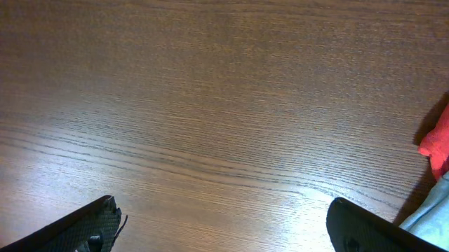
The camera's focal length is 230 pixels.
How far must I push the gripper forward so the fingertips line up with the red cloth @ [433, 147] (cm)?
9.7
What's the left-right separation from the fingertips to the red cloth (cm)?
18.0 to the right
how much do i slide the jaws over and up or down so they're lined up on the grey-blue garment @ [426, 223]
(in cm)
19.0 to the right, then 10.0 down
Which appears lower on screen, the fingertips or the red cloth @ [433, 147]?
the fingertips
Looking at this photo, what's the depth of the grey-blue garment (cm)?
21.1
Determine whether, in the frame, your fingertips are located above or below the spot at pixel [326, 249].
above
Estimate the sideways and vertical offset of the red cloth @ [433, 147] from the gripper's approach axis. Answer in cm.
18.0 to the right, then 2.6 down
